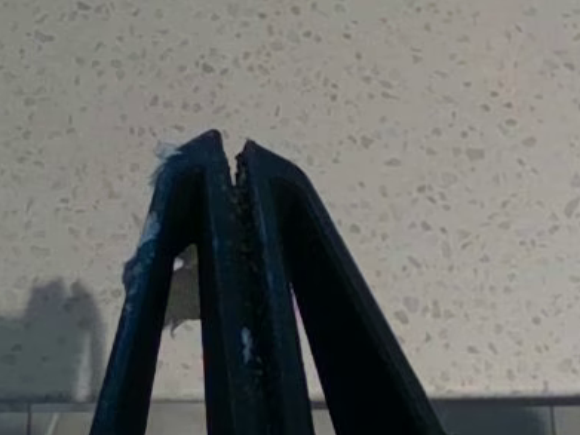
From the viewpoint of this photo, the spot at pixel (549, 98) is 32.7 centimetres away.
The straight-line distance between the spot at pixel (502, 83) and the spot at pixel (333, 138) is 5.9 centimetres.
In camera coordinates, the spot at pixel (429, 331) has a depth of 29.9 centimetres.
In camera coordinates, the spot at pixel (429, 171) has a depth of 31.4 centimetres.
Along the camera's viewing axis, the spot at pixel (502, 83) is 32.7 centimetres out.
